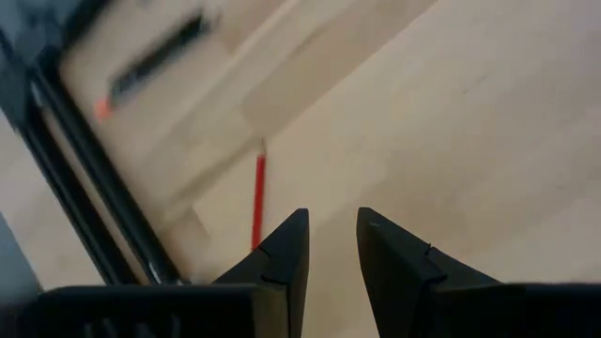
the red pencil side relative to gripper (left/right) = left
